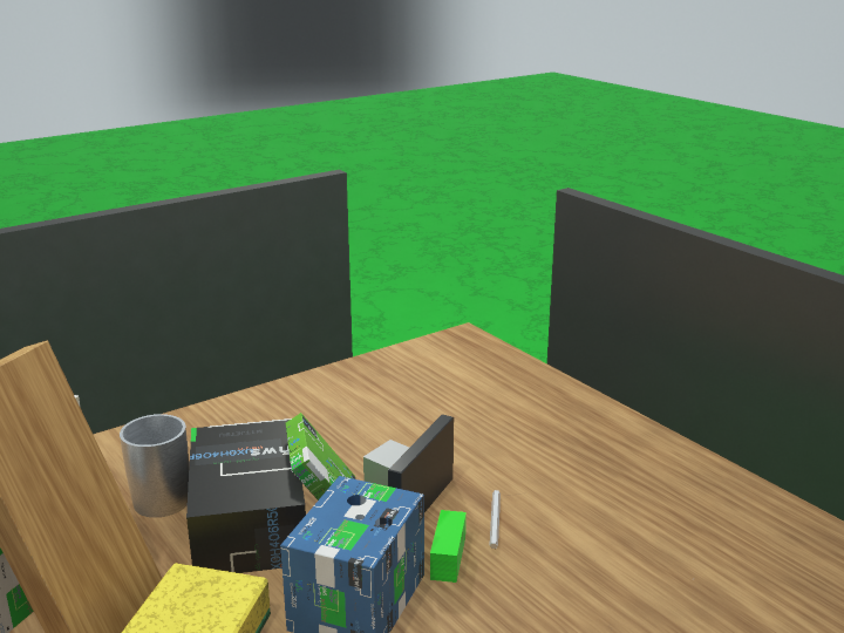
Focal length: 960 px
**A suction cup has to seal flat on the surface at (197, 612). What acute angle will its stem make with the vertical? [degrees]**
0°

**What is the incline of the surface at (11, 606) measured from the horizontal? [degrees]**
90°

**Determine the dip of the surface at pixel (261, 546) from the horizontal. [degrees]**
90°

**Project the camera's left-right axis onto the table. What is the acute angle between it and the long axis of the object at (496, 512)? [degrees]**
84°

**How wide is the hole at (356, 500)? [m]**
0.014 m

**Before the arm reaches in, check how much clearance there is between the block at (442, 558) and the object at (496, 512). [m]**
0.019 m

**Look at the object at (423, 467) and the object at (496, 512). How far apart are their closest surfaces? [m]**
0.040 m

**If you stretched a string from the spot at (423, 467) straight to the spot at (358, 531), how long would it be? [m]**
0.132 m

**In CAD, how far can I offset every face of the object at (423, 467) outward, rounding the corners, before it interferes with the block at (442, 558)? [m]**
0.024 m

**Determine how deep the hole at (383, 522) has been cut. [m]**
0.006 m

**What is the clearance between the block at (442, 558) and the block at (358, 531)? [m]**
0.005 m

